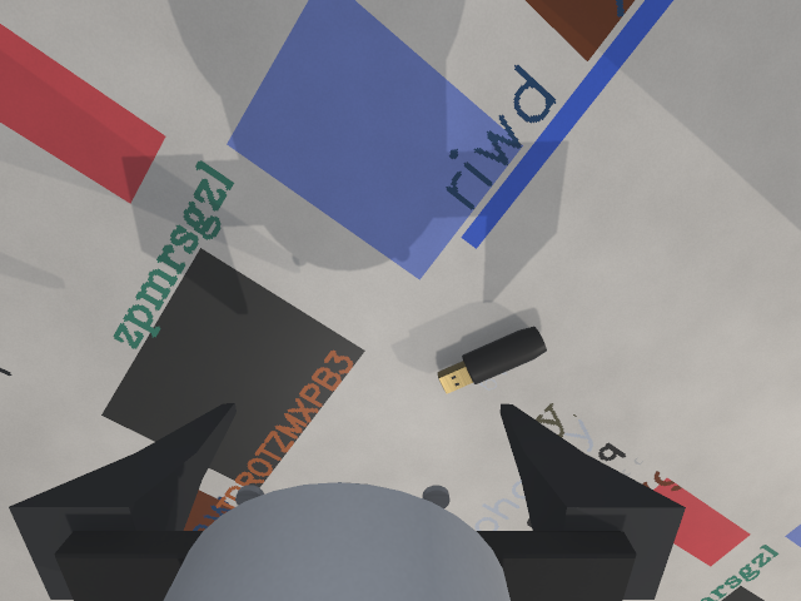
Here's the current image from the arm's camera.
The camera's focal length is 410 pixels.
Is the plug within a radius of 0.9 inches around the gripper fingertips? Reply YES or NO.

NO.

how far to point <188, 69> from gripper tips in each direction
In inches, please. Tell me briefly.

2.3 inches to the left, 4.1 inches up and 1.4 inches forward to get there.

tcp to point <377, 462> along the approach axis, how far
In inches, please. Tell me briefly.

1.3 inches ahead.

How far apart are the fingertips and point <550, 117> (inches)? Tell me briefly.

It measures 4.6 inches.

